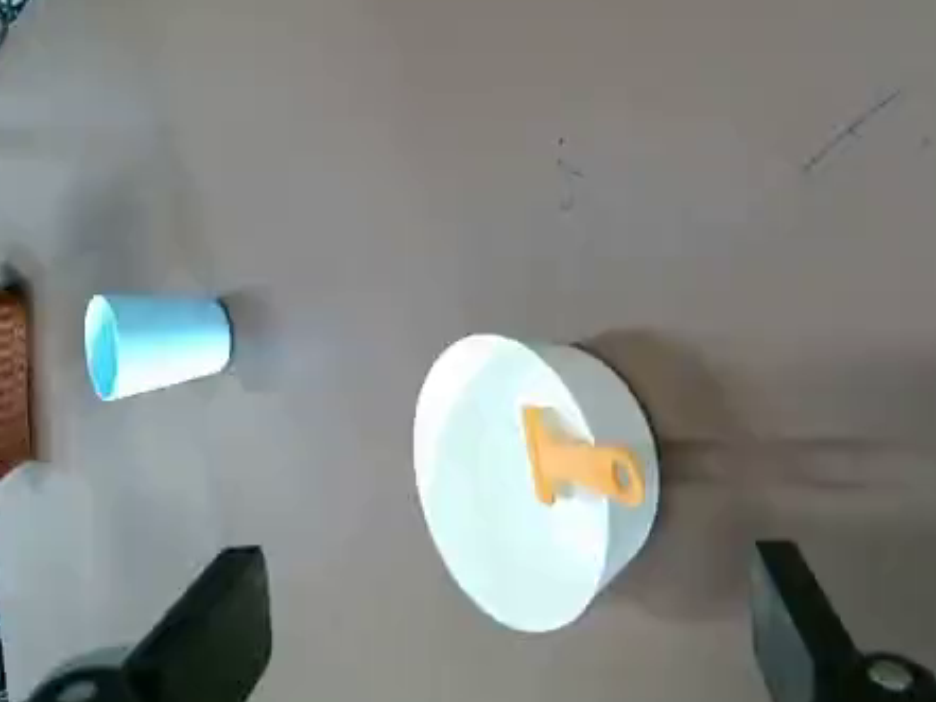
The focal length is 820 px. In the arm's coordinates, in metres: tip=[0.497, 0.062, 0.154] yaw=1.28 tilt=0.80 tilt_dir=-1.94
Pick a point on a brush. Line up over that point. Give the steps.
Brush: pixel (578, 461)
Where the gripper would land: (880, 406)
Offset right in the image ≈ -0.094 m
Offset up in the image ≈ -0.028 m
Image right, in the arm's axes = (cos(yaw), sin(yaw)) = (cos(1.28), sin(1.28)) = (0.287, 0.958)
Image up, in the arm's axes = (-sin(yaw), cos(yaw)) = (-0.958, 0.287)
Move = offset right × image right + offset up × image up = -0.094 × (0.287, 0.958) + (-0.028) × (-0.958, 0.287) = (0.000, -0.098) m
Target = tip + move = (0.497, 0.062) + (0.000, -0.098) = (0.497, -0.036) m
Distance to move = √(0.000² + (-0.098)²) = 0.098 m
Lined up already (within 0.02 m)? 0.098 ≥ 0.02, so no
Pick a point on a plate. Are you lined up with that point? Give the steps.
Plate: pixel (497, 490)
Where the gripper would land: (880, 406)
Offset right in the image ≈ -0.164 m
Offset up in the image ≈ -0.060 m
Image right, in the arm's axes = (cos(yaw), sin(yaw)) = (cos(1.28), sin(1.28)) = (0.287, 0.958)
Image up, in the arm's axes = (-sin(yaw), cos(yaw)) = (-0.958, 0.287)
Move = offset right × image right + offset up × image up = -0.164 × (0.287, 0.958) + (-0.060) × (-0.958, 0.287) = (0.010, -0.174) m
Target = tip + move = (0.497, 0.062) + (0.010, -0.174) = (0.507, -0.112) m
Distance to move = √(0.010² + (-0.174)²) = 0.174 m
Lined up (within 0.02 m)? 0.174 ≥ 0.02, so no
